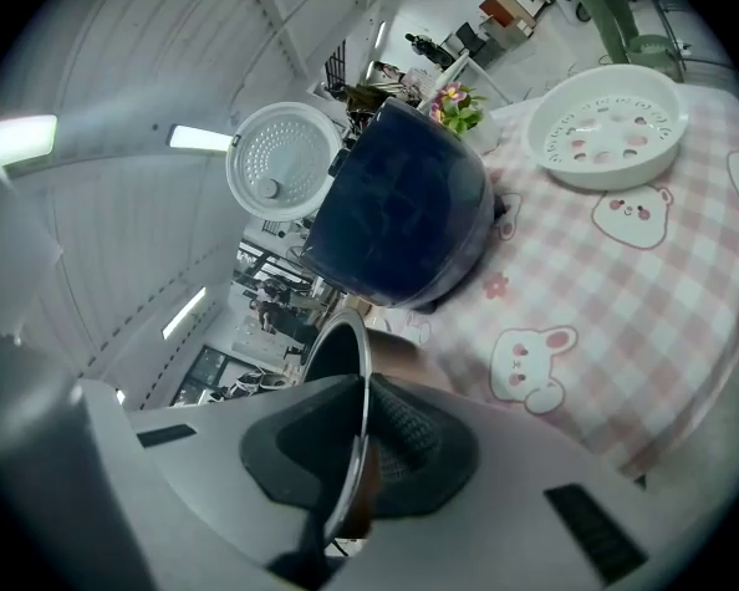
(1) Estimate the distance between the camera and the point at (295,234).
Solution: 3.86 m
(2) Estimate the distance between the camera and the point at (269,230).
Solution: 3.77 m
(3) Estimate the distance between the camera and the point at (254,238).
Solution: 3.79 m
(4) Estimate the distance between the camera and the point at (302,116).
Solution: 0.29 m
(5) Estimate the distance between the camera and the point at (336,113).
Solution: 2.45 m
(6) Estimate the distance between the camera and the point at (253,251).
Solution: 3.90 m
